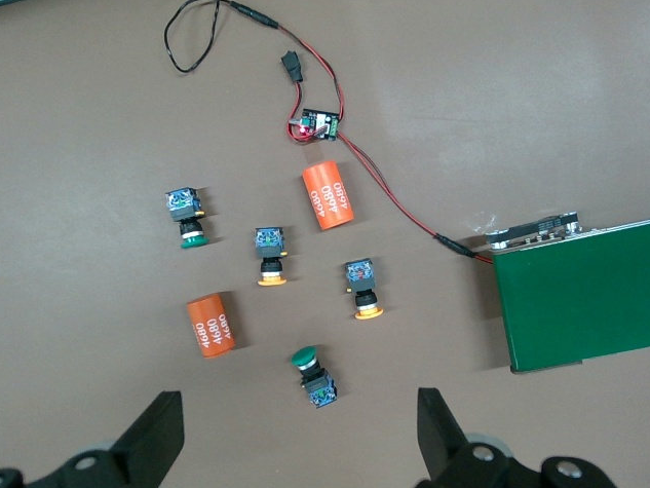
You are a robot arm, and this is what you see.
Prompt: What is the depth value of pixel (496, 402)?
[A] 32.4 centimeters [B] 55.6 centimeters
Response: B

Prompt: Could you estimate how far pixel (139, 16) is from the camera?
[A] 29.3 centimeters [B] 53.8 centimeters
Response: B

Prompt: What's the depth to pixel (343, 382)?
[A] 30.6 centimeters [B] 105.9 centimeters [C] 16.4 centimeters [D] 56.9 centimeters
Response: D

